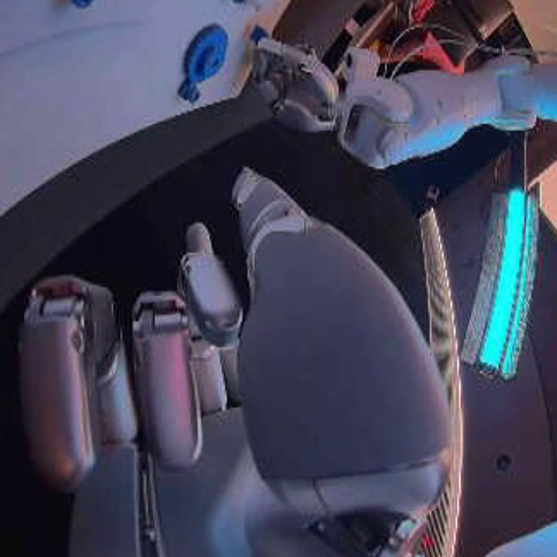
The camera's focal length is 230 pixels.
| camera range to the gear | 209 mm |
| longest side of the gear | 80 mm |
